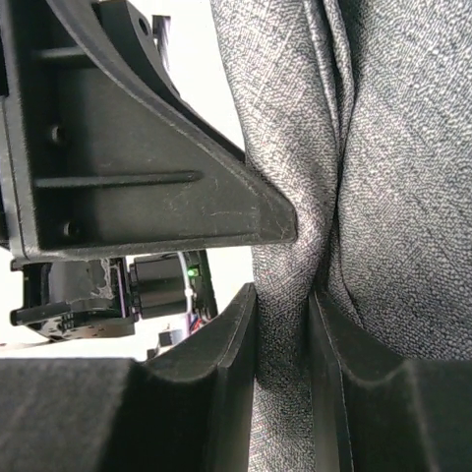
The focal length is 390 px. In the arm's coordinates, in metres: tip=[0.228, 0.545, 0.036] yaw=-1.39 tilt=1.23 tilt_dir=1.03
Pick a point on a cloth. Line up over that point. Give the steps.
Cloth: pixel (427, 132)
Where the gripper would land: (316, 285)
Gap right in the image: about 0.057 m
Gap up in the image: about 0.055 m
Image right, in the arm's axes = (cos(yaw), sin(yaw)) = (cos(-1.39), sin(-1.39)) = (0.180, -0.984)
Image up, in the arm's axes = (-sin(yaw), cos(yaw)) = (0.984, 0.180)
Move = gap right * image right + gap up * image up = 0.057 * (0.180, -0.984) + 0.055 * (0.984, 0.180) = (0.064, -0.046) m
Target = tip + move = (0.228, 0.545) + (0.064, -0.046) = (0.292, 0.499) m
Distance to move = sqrt(0.064^2 + (-0.046)^2) = 0.079 m
Lined up already (within 0.02 m)? 0.079 >= 0.02, so no
